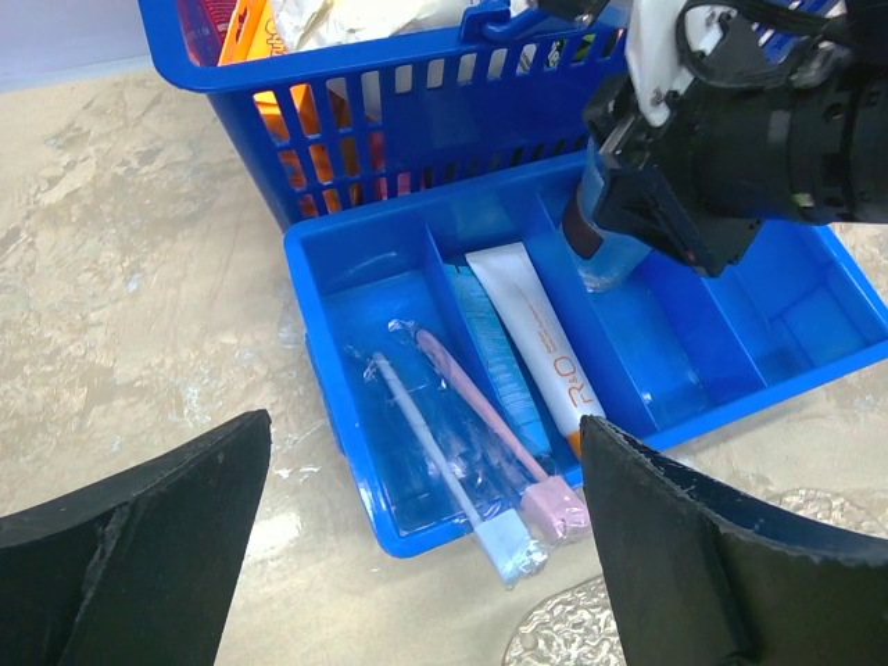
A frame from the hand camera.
How far forward along the gripper's axis does the pale blue toothpaste tube near (489, 333) sit relative to the gripper's fingertips?
Answer:
16.9 centimetres.
What is the lateral distance, with direction, from the gripper tips to the pale blue toothpaste tube near (489, 333)?
Answer:
Right 3.4 centimetres.
Which way is the blue divided bin near (683, 353) from the fingertips, left or right, and how far?
Answer:
Right 18.2 centimetres.
